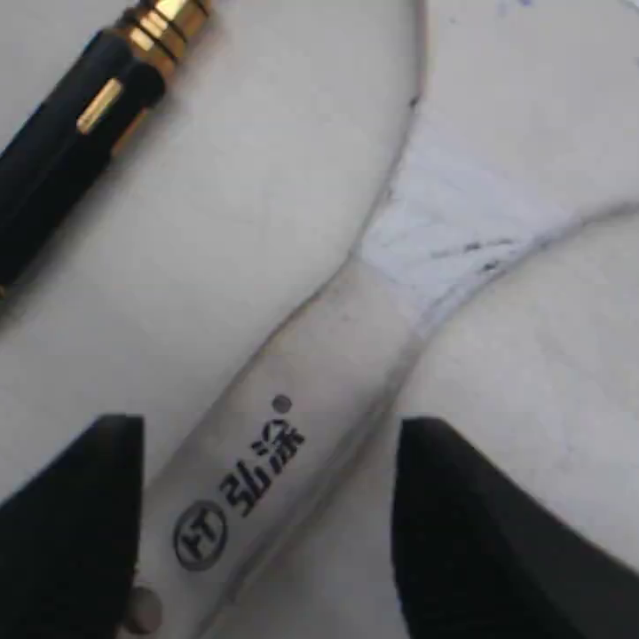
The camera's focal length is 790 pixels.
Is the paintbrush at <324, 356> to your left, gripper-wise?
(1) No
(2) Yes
1
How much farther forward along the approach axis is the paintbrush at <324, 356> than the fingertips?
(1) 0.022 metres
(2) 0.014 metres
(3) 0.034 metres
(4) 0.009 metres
3
